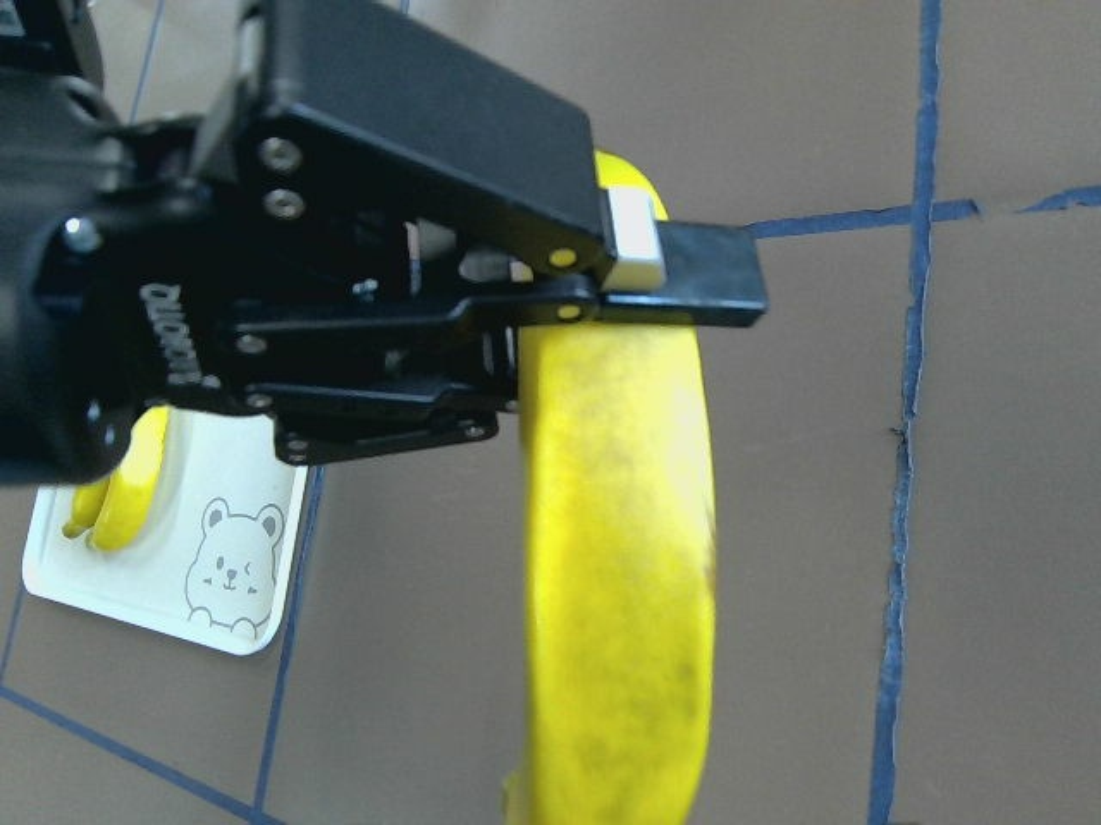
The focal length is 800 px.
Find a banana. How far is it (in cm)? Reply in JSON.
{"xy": [613, 411], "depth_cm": 17.1}
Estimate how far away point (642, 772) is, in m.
0.153
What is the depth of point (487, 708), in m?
0.466
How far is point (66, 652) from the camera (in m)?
0.716
